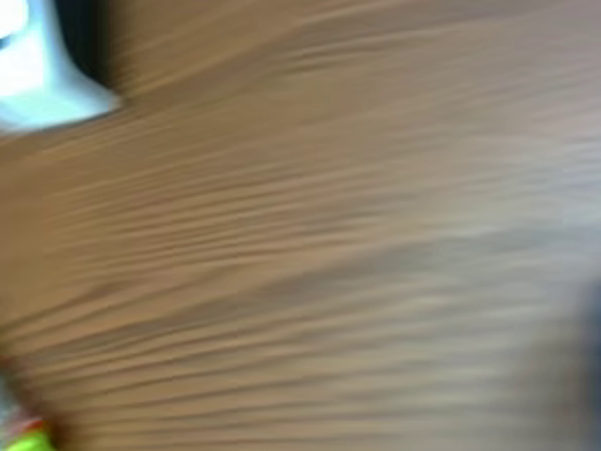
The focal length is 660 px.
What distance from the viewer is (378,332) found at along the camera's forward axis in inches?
11.11

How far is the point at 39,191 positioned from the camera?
1.210ft

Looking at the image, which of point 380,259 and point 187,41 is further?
point 187,41

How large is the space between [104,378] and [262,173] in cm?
14.3

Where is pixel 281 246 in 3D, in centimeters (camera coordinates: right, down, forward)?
(-1.0, 1.0, 30.2)

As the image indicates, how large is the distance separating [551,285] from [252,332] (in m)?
0.124

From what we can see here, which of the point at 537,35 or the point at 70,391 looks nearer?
the point at 537,35

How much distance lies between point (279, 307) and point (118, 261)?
9.7 cm

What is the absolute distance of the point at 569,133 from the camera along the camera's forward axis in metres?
0.258

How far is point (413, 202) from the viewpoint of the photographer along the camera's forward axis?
27.9cm

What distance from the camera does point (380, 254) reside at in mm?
284

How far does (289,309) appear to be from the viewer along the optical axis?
30.0 cm

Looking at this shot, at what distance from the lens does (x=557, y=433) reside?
254 mm

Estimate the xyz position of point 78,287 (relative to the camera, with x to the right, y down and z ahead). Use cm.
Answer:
(-12.4, 3.5, 35.4)

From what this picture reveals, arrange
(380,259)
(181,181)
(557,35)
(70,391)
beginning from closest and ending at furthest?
(557,35)
(380,259)
(181,181)
(70,391)

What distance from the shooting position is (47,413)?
1.183ft

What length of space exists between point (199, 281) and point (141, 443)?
3.70 inches

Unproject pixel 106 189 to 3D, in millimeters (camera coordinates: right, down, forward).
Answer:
(-105, -20, 347)

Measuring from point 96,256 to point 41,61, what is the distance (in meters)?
0.109

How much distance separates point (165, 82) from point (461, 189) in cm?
15.5

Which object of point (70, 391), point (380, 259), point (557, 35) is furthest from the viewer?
point (70, 391)

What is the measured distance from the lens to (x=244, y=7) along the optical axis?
1.035 ft
